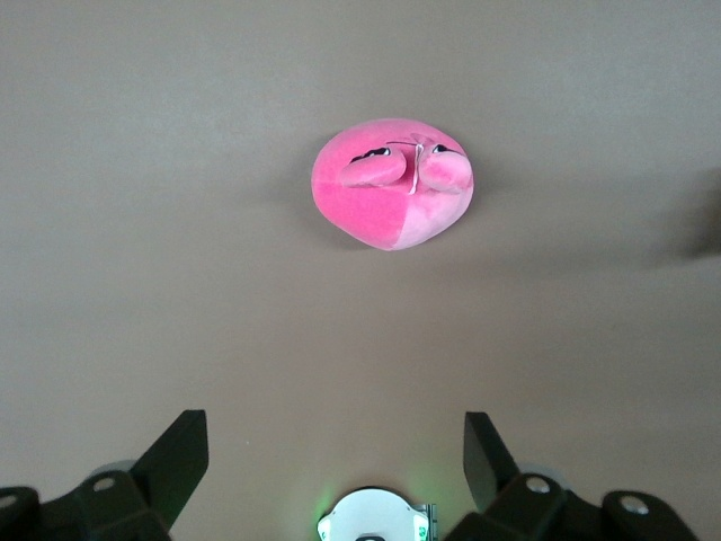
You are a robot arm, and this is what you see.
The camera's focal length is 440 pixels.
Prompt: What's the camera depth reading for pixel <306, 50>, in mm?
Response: 546

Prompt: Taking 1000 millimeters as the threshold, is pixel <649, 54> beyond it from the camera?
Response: No

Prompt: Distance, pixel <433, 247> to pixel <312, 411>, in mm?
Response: 313

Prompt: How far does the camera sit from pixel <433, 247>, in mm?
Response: 605

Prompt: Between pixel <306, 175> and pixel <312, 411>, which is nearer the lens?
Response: pixel <306, 175>

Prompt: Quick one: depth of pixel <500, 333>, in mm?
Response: 634

